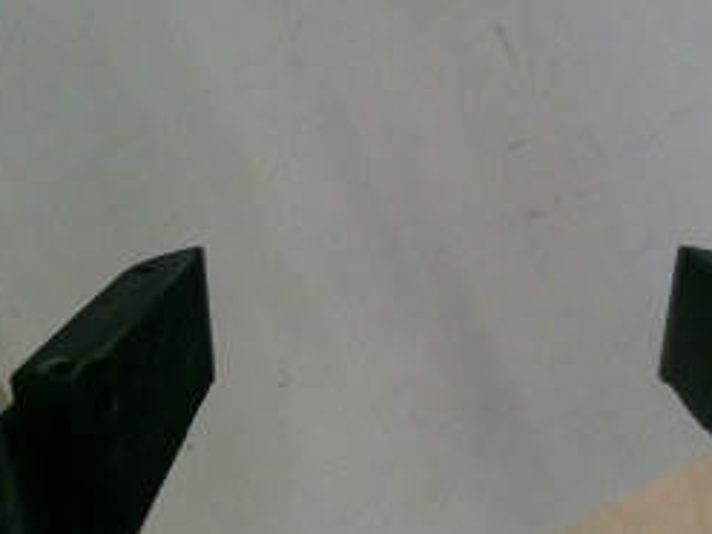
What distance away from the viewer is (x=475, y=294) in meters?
0.241

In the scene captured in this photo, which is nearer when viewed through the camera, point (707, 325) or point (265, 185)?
point (707, 325)

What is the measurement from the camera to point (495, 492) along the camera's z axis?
245 millimetres

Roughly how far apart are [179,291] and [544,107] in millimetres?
186

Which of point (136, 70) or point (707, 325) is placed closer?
point (707, 325)

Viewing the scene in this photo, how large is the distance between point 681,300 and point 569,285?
148 millimetres

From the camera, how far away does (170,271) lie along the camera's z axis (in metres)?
0.092

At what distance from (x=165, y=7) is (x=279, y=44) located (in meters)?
0.047

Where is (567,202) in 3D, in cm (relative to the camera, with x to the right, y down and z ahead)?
(8.1, -2.5, 23.7)

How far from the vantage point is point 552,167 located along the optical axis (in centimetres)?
23.6

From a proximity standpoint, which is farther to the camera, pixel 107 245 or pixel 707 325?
pixel 107 245

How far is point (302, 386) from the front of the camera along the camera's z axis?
246 millimetres

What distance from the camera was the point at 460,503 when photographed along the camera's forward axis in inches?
9.69

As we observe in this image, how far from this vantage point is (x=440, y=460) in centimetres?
24.6

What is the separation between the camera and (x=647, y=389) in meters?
0.240

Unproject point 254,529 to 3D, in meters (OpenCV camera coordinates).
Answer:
(-0.040, 0.104, 0.251)

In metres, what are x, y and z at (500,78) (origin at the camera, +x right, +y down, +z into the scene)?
(0.056, -0.072, 0.235)

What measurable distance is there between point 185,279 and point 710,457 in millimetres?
253

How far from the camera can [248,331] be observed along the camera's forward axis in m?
0.246

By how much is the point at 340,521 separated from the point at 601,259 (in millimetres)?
145

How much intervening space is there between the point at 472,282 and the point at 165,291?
0.169 meters
